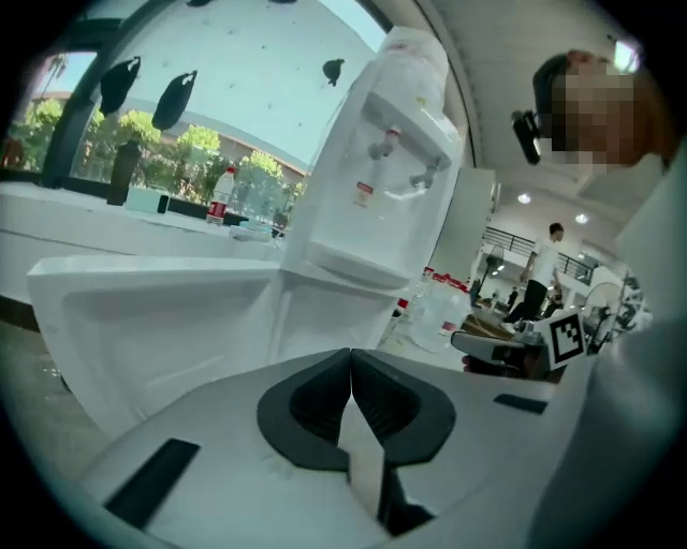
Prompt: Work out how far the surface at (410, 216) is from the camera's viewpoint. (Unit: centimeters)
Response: 33.4 centimeters

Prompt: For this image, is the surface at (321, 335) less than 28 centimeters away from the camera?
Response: nope

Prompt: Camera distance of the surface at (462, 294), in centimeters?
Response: 94.9 centimeters

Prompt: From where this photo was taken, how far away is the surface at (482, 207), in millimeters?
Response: 1326 millimeters

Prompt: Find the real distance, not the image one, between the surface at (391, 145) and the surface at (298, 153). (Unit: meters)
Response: 0.722 meters

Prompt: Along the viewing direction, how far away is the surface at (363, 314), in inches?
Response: 15.2 inches

